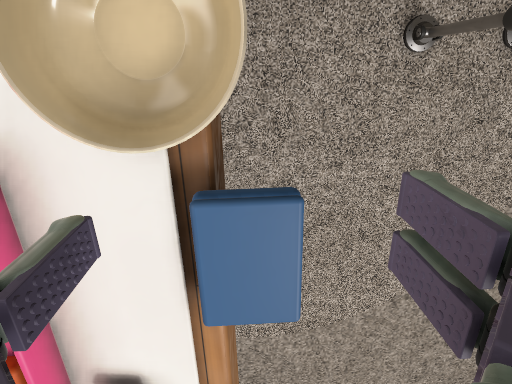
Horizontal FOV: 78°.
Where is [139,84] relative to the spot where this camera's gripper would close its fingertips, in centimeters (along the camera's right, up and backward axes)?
(-8.9, 10.0, -12.4)

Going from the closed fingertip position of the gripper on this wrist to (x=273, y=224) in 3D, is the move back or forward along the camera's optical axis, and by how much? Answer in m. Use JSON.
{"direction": "forward", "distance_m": 0.149}

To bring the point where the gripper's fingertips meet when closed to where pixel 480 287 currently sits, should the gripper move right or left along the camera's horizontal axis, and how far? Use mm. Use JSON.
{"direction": "right", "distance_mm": 64}

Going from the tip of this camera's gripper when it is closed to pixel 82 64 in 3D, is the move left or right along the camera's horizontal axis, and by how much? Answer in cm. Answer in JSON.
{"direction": "left", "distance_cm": 12.8}

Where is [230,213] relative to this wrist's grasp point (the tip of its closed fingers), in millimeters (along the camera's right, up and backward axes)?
(-19, -4, -143)

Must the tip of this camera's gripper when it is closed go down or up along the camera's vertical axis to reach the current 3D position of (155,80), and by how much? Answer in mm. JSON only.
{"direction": "up", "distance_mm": 104}

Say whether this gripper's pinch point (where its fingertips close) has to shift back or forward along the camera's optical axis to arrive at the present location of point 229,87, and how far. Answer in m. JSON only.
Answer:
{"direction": "forward", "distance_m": 0.079}

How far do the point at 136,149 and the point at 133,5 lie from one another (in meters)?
0.109

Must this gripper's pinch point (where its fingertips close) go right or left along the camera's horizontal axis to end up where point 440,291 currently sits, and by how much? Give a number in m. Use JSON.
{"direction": "right", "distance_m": 0.063}

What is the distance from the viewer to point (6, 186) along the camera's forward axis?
11.42 inches

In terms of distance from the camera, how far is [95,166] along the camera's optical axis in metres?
0.287

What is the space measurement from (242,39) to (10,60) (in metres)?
0.149

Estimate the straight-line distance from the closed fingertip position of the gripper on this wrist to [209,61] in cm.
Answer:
16.2

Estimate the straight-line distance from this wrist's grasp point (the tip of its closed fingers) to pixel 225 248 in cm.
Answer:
16.2

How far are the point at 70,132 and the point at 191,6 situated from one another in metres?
0.124

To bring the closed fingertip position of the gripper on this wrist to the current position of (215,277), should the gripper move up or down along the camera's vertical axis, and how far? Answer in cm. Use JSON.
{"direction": "down", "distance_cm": 6.5}

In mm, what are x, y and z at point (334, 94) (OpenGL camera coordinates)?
(242, 301, -981)

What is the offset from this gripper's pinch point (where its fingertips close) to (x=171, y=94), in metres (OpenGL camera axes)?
(-0.064, 0.092, -0.123)

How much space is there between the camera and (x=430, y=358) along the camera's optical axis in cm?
144.1

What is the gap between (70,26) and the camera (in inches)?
9.12
